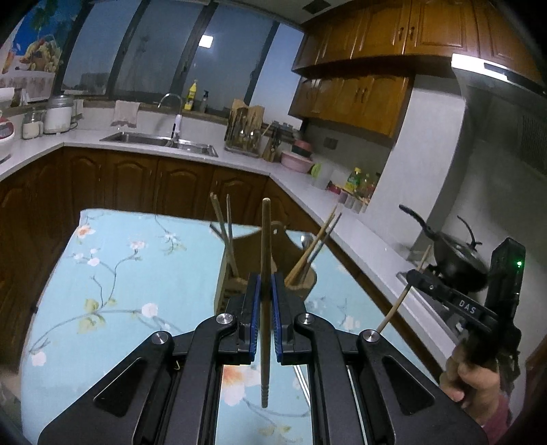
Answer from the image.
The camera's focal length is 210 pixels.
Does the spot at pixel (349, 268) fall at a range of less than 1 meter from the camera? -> Yes
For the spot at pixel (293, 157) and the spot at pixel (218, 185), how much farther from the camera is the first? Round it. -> 0.34 meters
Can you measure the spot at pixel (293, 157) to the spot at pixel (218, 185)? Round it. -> 0.70 meters
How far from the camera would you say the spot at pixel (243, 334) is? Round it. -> 0.07 meters
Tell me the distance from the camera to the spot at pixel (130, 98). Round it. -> 1.32 meters
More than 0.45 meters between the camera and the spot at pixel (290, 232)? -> Yes
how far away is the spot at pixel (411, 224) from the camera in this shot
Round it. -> 0.75 meters
